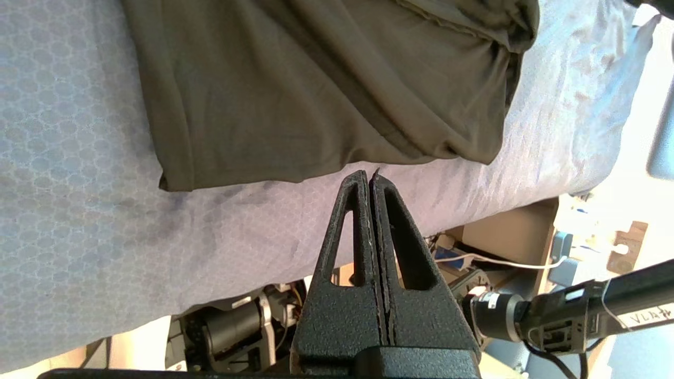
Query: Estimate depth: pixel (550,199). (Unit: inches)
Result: 47.2 in
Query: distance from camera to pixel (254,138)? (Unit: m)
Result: 0.222 m
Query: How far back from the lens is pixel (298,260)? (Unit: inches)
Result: 12.9 in
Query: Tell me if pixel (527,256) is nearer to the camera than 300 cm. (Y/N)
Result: Y
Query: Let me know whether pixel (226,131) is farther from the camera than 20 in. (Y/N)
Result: N
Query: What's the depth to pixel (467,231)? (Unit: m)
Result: 1.493 m
